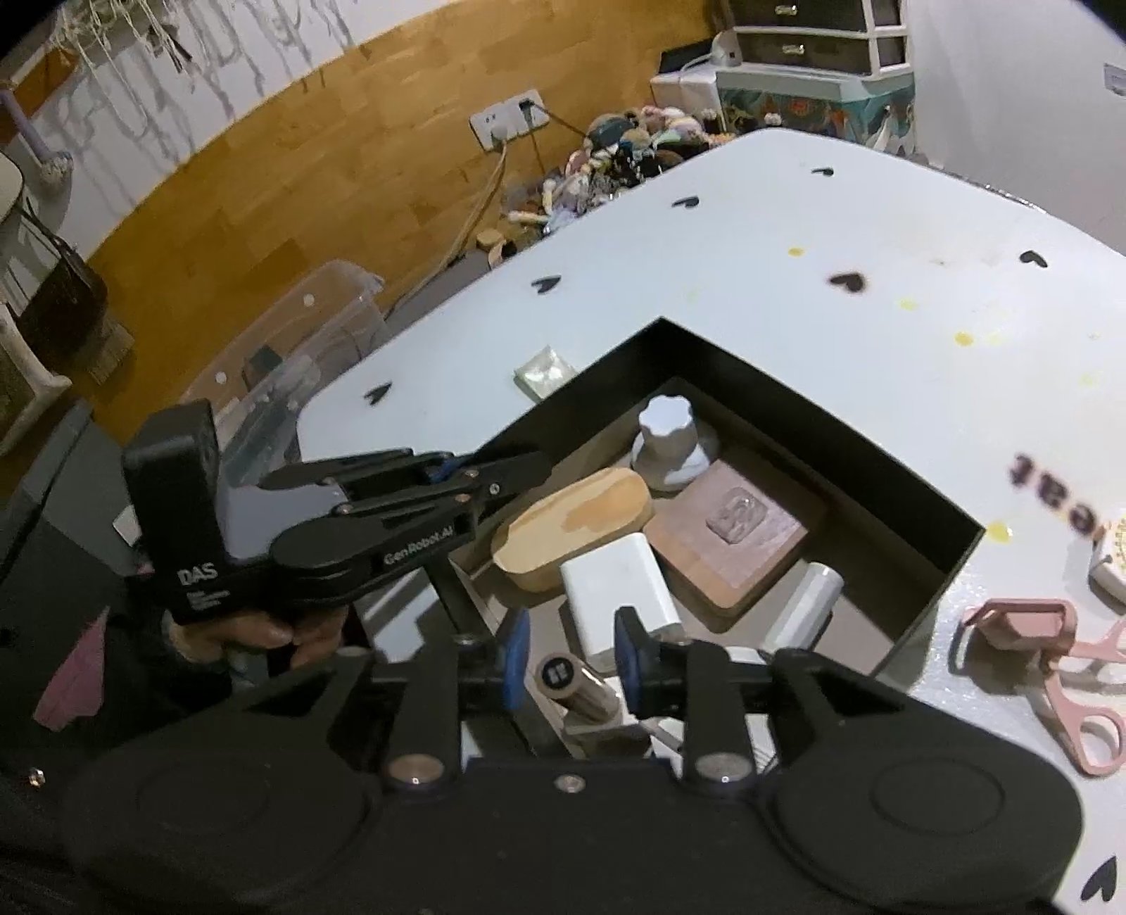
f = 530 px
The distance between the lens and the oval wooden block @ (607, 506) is 25.8 cm.
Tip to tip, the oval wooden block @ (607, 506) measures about 8.3 cm.
